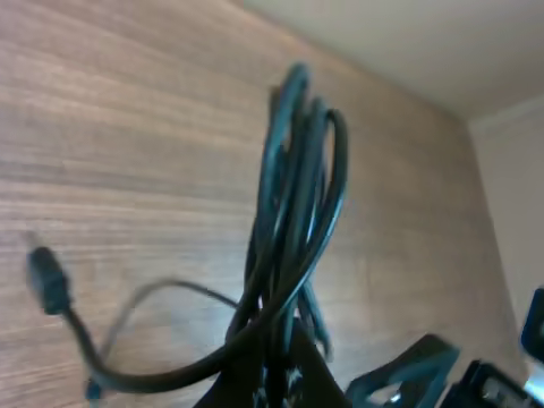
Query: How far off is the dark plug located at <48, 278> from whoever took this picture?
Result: Depth: 23.0 cm.
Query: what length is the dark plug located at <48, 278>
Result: Looks like 4.3 cm.
